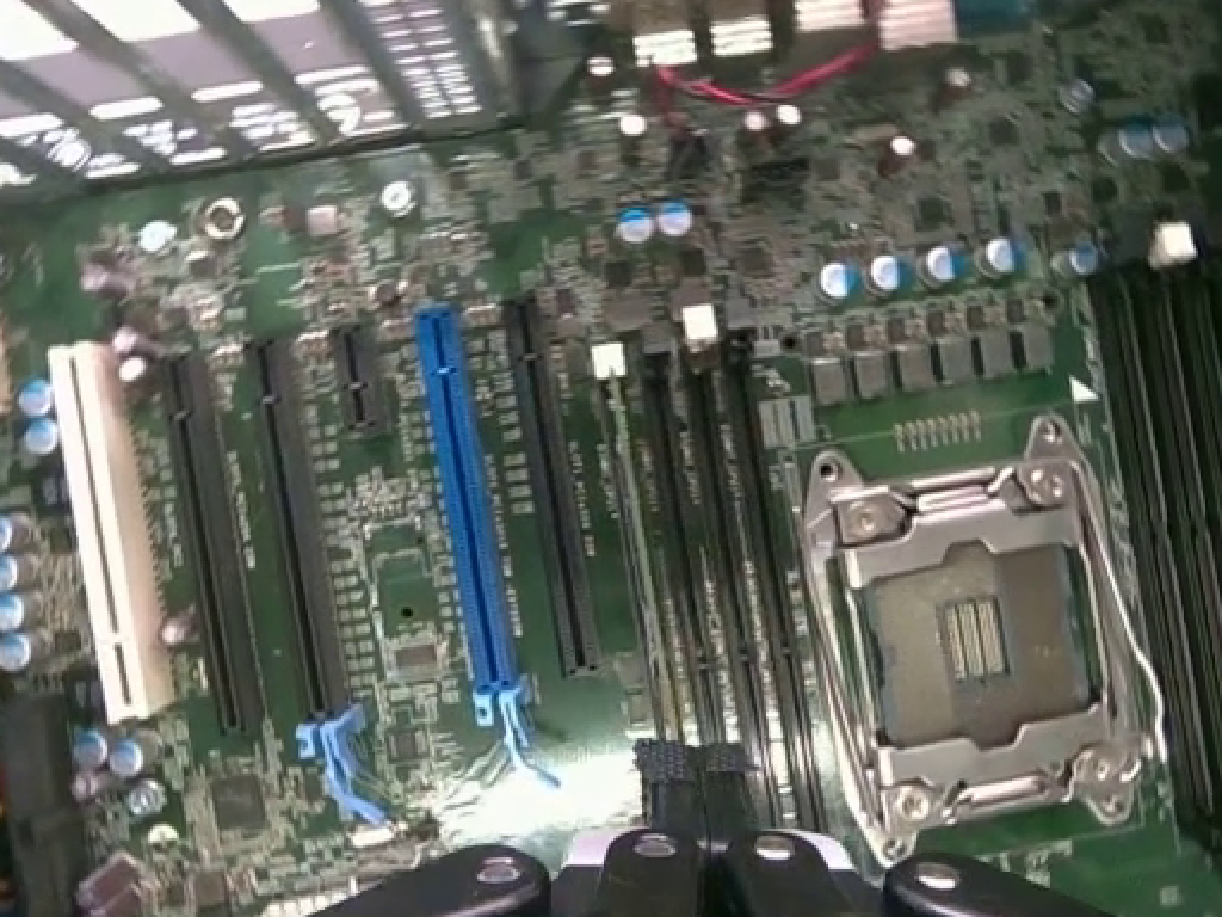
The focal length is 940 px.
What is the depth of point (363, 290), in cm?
22.8
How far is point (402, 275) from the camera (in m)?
0.228
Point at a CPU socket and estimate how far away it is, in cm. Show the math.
Pixel: (986, 669)
Opposite edges: (953, 474), (1011, 808)
Size in the image = √((1011 - 953)² + (808 - 474)²) = 339 px
Actual size ≈ 8.2 cm
Distance from the camera = focal length × actual size / size in the image = 940 × 8.2 / 339 = 22.7 cm
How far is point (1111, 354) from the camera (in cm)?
23.2
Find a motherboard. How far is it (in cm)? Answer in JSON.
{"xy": [831, 435], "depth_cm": 23.1}
